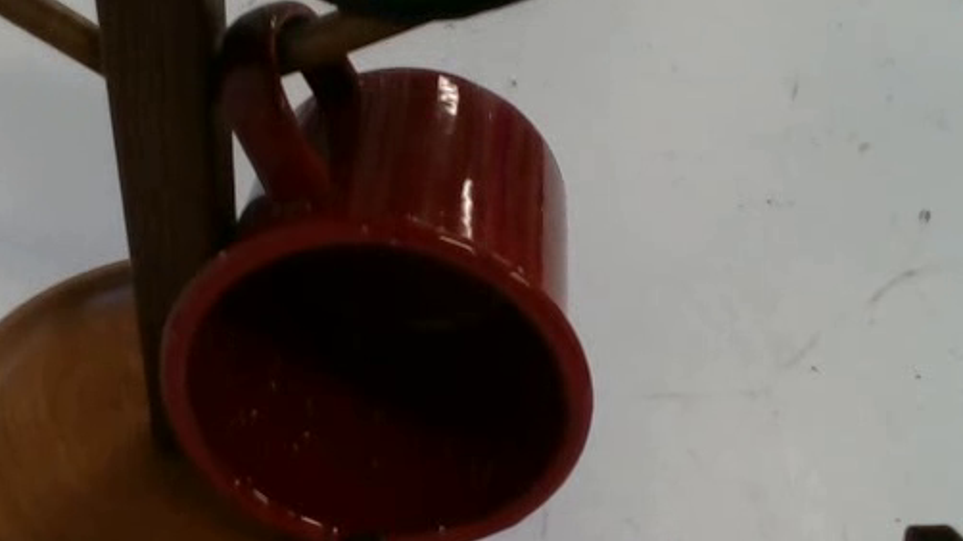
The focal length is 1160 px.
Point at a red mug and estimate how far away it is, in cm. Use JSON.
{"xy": [376, 369], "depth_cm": 34.1}
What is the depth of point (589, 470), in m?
0.37
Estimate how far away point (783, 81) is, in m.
0.55
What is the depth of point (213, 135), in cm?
25.8
